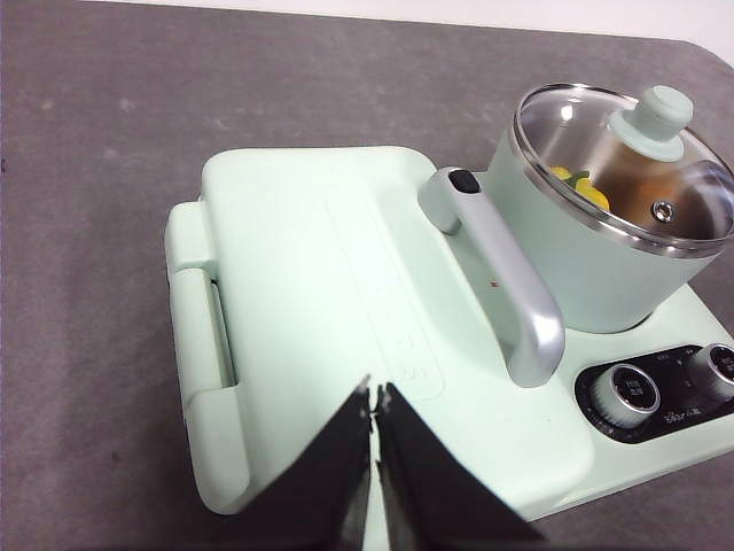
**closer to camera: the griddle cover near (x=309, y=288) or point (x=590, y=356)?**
Pretty sure it's the griddle cover near (x=309, y=288).

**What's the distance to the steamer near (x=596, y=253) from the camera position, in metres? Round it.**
Around 0.30 metres.

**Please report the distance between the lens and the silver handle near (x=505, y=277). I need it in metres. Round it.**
I'd estimate 0.27 metres.

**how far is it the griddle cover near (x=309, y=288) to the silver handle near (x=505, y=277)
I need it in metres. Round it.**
It's about 0.10 metres.

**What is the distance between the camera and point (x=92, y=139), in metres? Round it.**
It's about 0.44 metres away.

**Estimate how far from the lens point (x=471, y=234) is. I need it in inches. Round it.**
Estimated at 12 inches.

